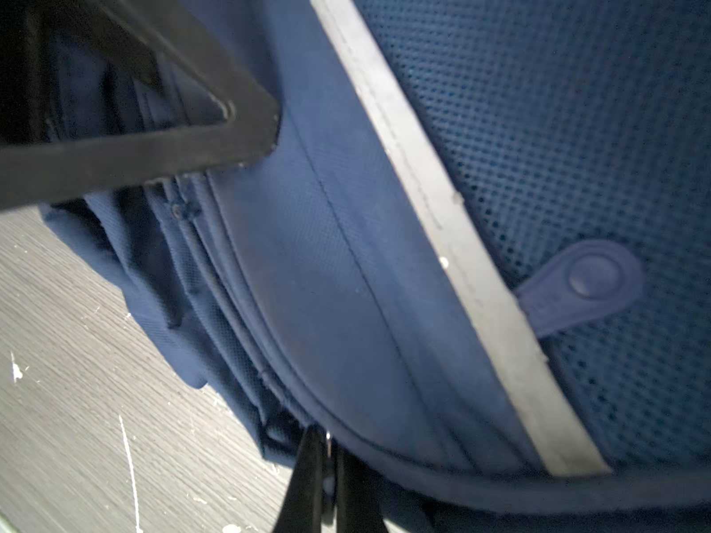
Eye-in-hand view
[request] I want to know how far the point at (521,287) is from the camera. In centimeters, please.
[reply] Close to 6.9 cm.
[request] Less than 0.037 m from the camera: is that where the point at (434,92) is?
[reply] No.
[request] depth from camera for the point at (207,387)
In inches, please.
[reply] That's 6.7 in.
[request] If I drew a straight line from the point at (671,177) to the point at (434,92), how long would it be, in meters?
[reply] That's roughly 0.047 m.
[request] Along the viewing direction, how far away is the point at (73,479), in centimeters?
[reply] Looks like 18.9 cm.
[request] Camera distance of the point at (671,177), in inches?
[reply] About 2.4 in from the camera.
